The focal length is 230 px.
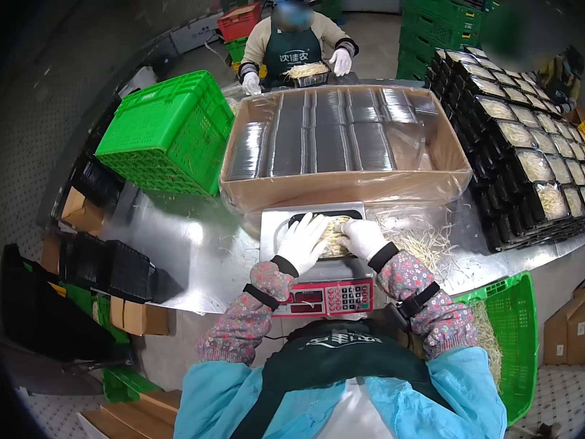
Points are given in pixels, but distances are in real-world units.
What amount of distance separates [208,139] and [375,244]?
0.645 m

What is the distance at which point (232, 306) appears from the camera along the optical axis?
412 millimetres

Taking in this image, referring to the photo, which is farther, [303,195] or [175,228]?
[175,228]

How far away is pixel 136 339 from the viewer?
1308 millimetres

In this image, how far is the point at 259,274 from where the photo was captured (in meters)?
0.428

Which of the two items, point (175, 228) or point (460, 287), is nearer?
point (460, 287)

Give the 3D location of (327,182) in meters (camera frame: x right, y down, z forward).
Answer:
(0.091, -0.099, 0.589)

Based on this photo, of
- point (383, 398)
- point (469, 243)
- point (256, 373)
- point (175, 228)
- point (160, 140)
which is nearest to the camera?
point (383, 398)

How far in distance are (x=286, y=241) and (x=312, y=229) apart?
0.069 metres

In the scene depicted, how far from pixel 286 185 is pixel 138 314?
1.331 meters

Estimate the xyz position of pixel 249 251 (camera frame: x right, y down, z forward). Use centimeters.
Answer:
(-14.2, 10.5, 72.4)

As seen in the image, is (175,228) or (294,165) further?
(175,228)

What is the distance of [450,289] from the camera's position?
21.53 inches

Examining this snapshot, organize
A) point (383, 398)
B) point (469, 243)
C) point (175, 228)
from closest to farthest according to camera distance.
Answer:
point (383, 398)
point (469, 243)
point (175, 228)

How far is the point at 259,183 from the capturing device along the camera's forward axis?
597 millimetres

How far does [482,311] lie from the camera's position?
2.099ft

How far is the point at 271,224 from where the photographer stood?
0.627 m

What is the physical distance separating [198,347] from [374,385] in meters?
0.300

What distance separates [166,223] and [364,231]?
768 millimetres

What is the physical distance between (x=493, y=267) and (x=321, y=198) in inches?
26.03

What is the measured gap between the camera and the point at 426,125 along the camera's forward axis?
2.320ft

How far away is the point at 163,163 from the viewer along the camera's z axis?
619mm

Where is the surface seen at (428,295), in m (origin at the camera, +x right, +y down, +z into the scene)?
(0.243, 0.139, 0.338)
